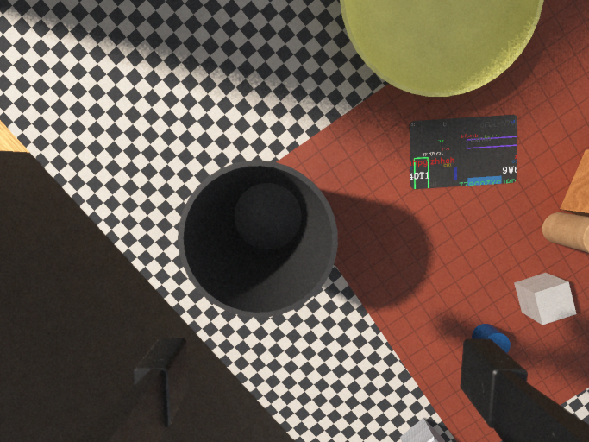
The cup at (258, 238) lies at roughly 32.0 cm from the camera.
From where the picture was taken, the card at (463, 151) is about 31.7 cm away.
The estimated distance from the cube at (545, 298) to the bowl at (440, 36) is 21.7 cm.
In this image, the depth of the bowl at (440, 36) is roughly 30.2 cm.
The z-distance from the camera to the cube at (545, 298) is 30.6 cm.
The distance from the cap at (492, 334) to the surface at (346, 174) is 17.5 cm.
The photo places the surface at (575, 19) at a depth of 30.6 cm.
The real-world distance between the card at (463, 151) and the cylinder at (575, 232) is approximately 9.9 cm.
